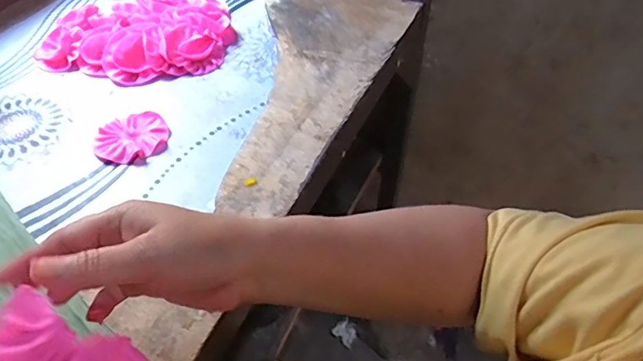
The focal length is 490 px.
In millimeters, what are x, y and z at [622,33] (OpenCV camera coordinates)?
(386, -190, 668)

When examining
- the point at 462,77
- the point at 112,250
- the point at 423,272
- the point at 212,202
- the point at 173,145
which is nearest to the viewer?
the point at 112,250

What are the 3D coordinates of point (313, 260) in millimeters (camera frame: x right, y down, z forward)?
(-5, 47, 294)

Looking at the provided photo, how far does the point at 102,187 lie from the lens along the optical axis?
0.436m

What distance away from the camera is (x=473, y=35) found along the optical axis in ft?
2.487

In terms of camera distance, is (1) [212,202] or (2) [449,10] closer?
(1) [212,202]

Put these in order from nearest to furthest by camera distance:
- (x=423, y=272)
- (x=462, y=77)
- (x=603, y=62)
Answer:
(x=423, y=272) → (x=603, y=62) → (x=462, y=77)

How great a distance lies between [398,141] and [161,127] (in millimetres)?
506

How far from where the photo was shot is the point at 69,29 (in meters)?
0.573

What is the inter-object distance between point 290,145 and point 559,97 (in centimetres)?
49.2

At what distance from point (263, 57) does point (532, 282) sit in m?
0.394

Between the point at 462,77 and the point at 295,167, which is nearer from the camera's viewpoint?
the point at 295,167

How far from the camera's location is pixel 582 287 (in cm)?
26.8

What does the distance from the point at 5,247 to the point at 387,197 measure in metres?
0.704

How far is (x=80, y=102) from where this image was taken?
512 millimetres

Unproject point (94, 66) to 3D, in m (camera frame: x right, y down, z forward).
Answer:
(-0.266, -0.133, 0.549)

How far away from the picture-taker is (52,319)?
22.9cm

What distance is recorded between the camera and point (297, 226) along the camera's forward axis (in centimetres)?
29.2

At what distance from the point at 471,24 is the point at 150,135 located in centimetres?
51.5

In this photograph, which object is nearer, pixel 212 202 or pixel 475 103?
pixel 212 202

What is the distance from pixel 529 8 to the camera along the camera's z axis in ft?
2.288

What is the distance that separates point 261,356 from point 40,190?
33.4 cm

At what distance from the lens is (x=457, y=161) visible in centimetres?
91.5
